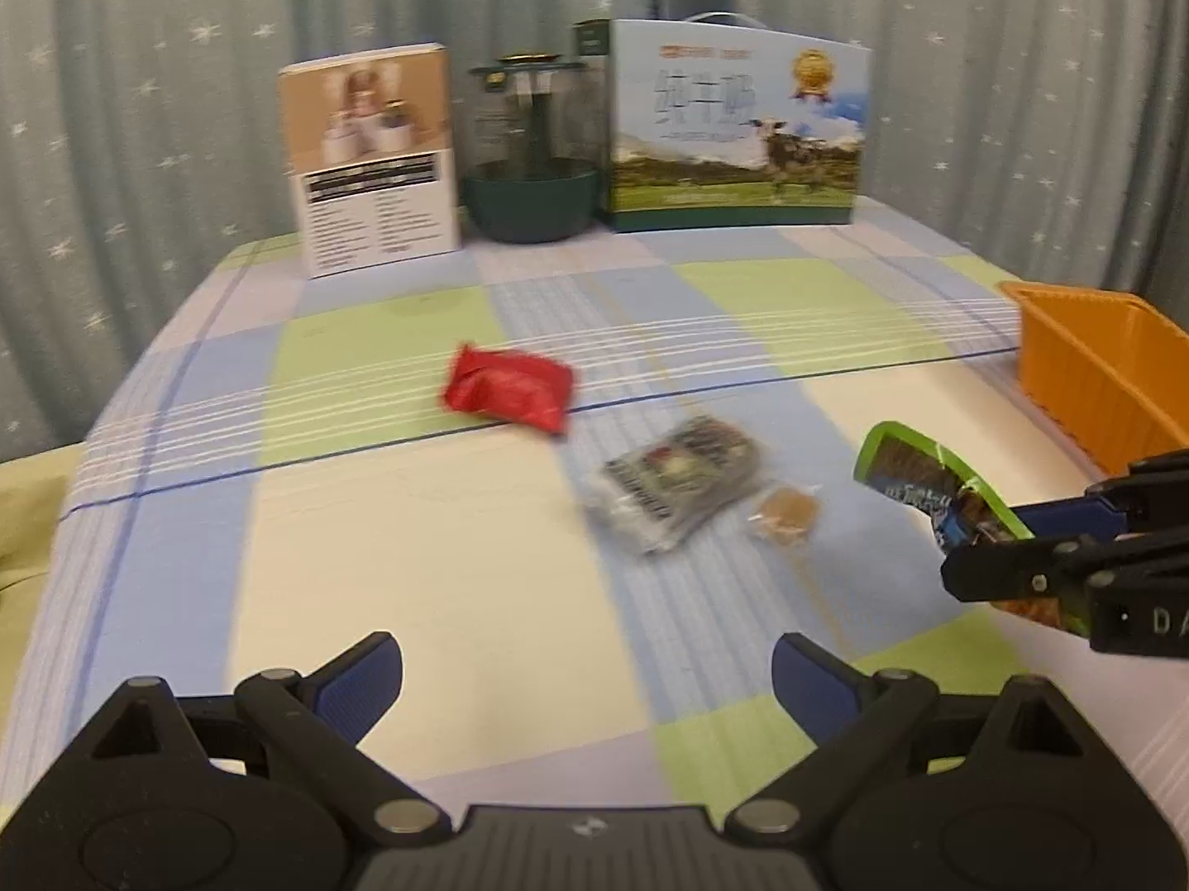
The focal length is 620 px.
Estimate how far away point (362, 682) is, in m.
0.11
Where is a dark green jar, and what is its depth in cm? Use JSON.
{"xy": [532, 166], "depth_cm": 47.1}
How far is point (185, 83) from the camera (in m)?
0.47
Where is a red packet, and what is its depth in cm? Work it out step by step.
Pixel: (511, 389)
Edge pixels: (449, 370), (571, 402)
Size in the image = √((571 − 449)² + (402 − 370)²) = 126 px
Physical size ≈ 6.3 cm
Depth = focal length × physical size ÷ size in the image = 620 × 6.3 ÷ 126 = 31.0 cm
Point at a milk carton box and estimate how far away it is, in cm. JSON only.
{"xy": [730, 133], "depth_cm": 49.0}
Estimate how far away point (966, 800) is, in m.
0.06
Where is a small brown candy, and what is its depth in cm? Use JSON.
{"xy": [788, 513], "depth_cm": 24.8}
